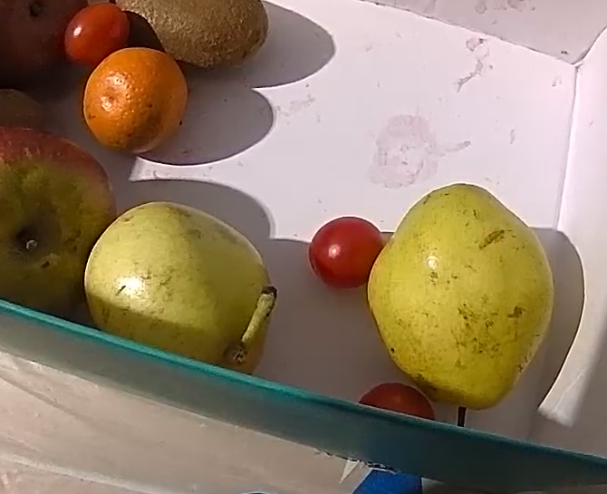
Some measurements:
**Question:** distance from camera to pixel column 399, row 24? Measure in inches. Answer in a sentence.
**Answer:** In this image, the depth of pixel column 399, row 24 is roughly 11.8 inches.

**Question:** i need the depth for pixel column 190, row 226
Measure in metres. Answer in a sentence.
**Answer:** From the lens, pixel column 190, row 226 is about 0.200 metres away.

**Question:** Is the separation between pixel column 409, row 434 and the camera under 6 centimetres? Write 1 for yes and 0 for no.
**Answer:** 0

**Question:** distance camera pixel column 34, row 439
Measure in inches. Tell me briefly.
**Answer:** The depth of pixel column 34, row 439 is 9.0 inches.

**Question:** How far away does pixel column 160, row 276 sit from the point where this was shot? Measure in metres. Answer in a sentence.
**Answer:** Along the camera's viewing axis, pixel column 160, row 276 is 0.187 metres out.

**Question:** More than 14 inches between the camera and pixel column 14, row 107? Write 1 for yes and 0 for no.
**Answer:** 0

